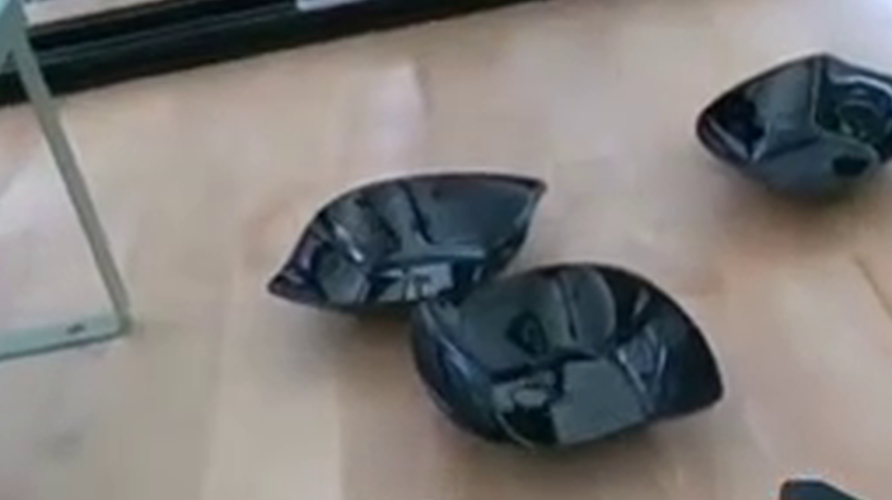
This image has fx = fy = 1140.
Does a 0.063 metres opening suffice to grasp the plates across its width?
No

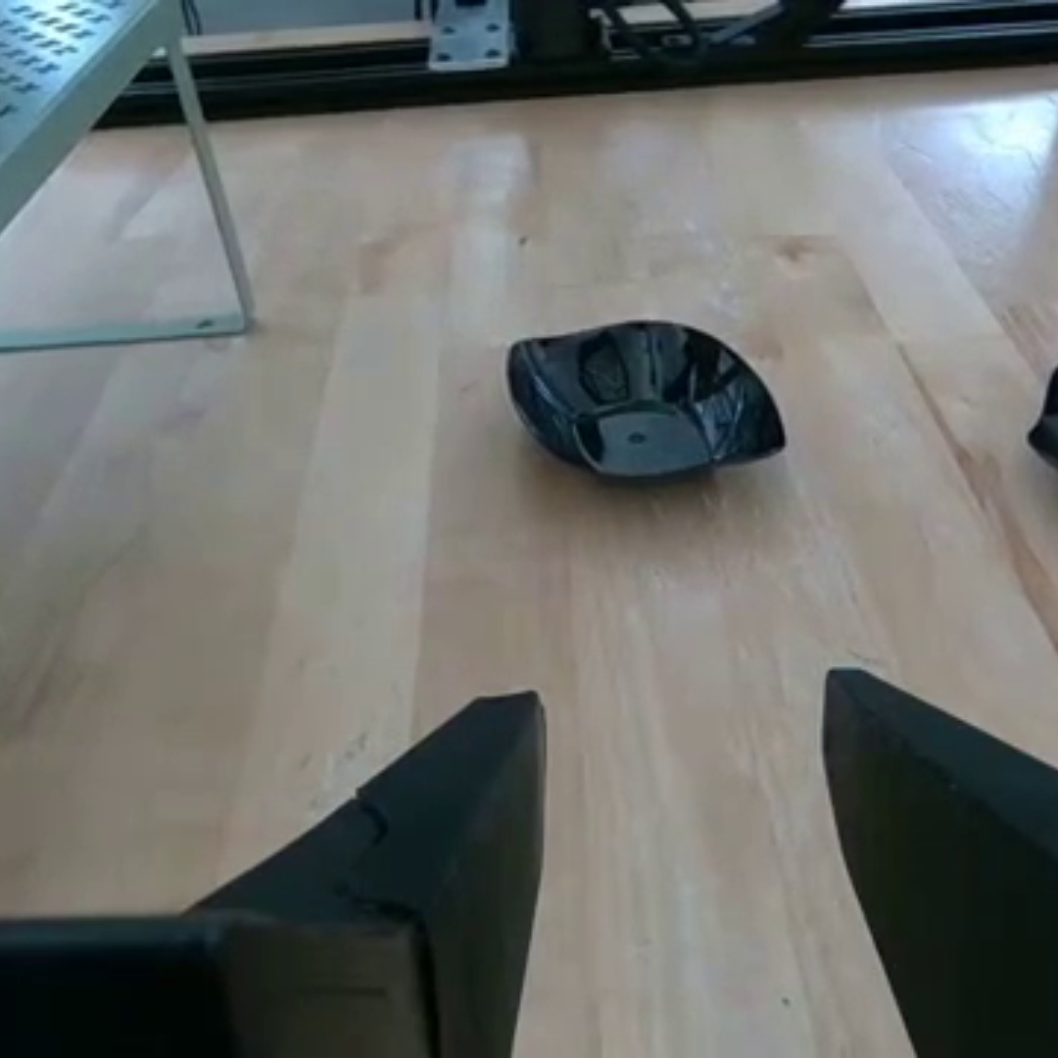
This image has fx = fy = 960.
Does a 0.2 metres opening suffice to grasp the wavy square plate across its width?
Yes

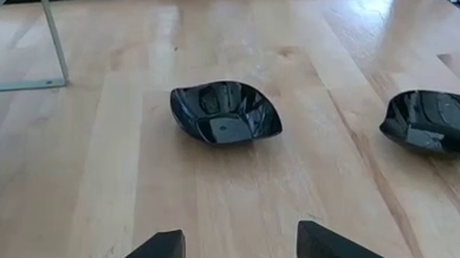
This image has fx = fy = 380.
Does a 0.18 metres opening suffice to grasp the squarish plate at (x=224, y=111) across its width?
Yes

